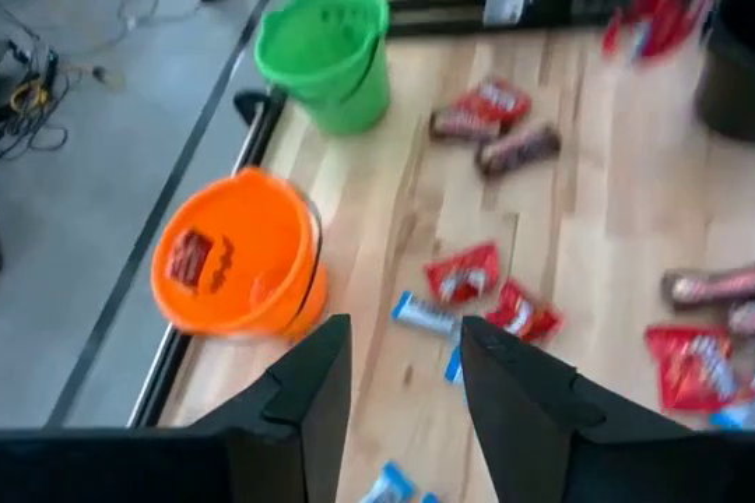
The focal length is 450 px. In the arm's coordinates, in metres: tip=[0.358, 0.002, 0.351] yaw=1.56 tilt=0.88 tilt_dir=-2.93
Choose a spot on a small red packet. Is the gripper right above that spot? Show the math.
Small red packet: pixel (525, 315)
Spot straight below the gripper: (482, 459)
Gap right in the image ≈ 0.056 m
Gap up in the image ≈ 0.125 m
Image right, in the arm's axes = (cos(yaw), sin(yaw)) = (cos(1.56), sin(1.56)) = (0.011, 1.000)
Image up, in the arm's axes = (-sin(yaw), cos(yaw)) = (-1.000, 0.011)
Move = gap right × image right + gap up × image up = 0.056 × (0.011, 1.000) + 0.125 × (-1.000, 0.011) = (-0.124, 0.057) m
Goal = tip + move = (0.358, 0.002) + (-0.124, 0.057) = (0.234, 0.059) m
Distance to move = √((-0.124)² + 0.057²) = 0.136 m
Lined up (within 0.02 m)? 0.136 ≥ 0.02, so no
